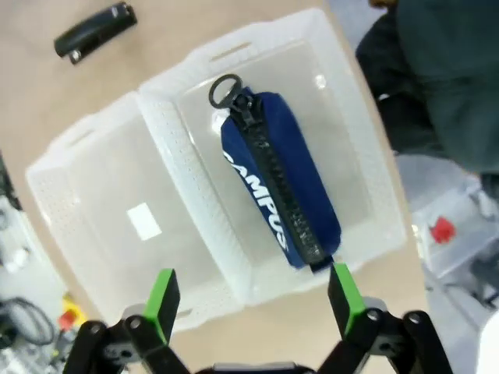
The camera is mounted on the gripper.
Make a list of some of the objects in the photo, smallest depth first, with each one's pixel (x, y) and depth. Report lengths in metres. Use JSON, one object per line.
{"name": "navy blue pencil case", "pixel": [263, 140], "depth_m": 0.266}
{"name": "black stapler", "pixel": [79, 40], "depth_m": 0.290}
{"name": "clear plastic container", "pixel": [299, 56], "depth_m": 0.324}
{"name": "clear plastic bin", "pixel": [143, 185], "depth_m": 0.376}
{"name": "clear plastic container", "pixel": [103, 188], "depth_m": 0.381}
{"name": "red object", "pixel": [66, 321], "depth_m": 0.506}
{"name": "yellow plastic part", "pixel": [69, 304], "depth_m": 0.534}
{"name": "clear plastic container", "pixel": [475, 233], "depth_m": 1.197}
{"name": "red object", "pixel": [444, 231], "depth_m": 1.201}
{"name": "clear plastic bin", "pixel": [434, 188], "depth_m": 1.229}

